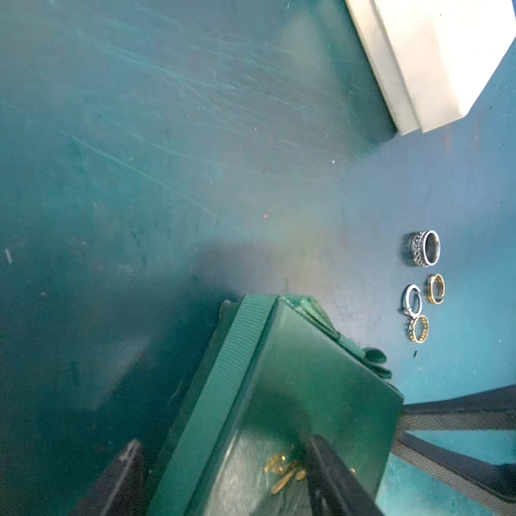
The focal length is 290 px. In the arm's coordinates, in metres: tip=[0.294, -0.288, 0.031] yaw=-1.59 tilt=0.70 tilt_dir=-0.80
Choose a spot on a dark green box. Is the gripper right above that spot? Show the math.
Dark green box: pixel (287, 379)
Spot straight below the gripper: (227, 435)
Error right in the image ≈ 0.015 m
Error up in the image ≈ 0.018 m
Image right, in the arm's axes = (cos(yaw), sin(yaw)) = (cos(-1.59), sin(-1.59)) = (-0.019, -1.000)
Image up, in the arm's axes = (-sin(yaw), cos(yaw)) = (1.000, -0.019)
Move = error right × image right + error up × image up = 0.015 × (-0.019, -1.000) + 0.018 × (1.000, -0.019) = (0.018, -0.015) m
Target = tip + move = (0.294, -0.288) + (0.018, -0.015) = (0.312, -0.303) m
Distance to move = √(0.018² + (-0.015)²) = 0.023 m
Lined up (within 0.02 m)? 0.023 ≥ 0.02, so no
